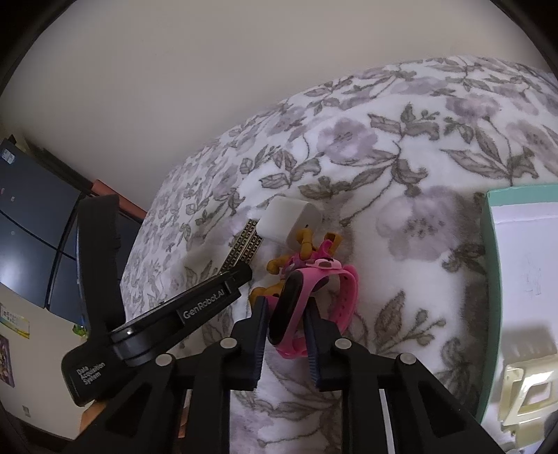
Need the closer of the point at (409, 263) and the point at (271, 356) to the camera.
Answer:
The point at (409, 263).
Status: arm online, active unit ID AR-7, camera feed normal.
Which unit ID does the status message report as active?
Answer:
AR-7
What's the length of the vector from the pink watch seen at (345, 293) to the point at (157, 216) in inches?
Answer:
About 23 inches.
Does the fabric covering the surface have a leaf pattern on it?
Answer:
Yes, it does.
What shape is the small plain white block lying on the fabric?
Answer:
Cube
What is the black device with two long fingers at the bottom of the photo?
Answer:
Gripper
